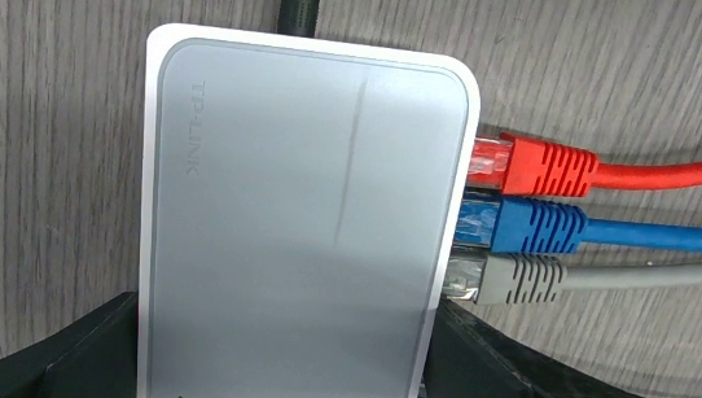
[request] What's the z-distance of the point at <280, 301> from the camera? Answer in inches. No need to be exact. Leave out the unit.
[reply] 5
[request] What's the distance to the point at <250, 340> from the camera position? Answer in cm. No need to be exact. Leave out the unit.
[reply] 13
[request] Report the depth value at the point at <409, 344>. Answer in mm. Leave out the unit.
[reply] 134
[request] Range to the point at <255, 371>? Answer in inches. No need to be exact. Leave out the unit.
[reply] 5
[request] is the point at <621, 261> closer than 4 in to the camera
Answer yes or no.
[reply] No
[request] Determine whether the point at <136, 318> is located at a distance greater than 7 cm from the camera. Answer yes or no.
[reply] Yes
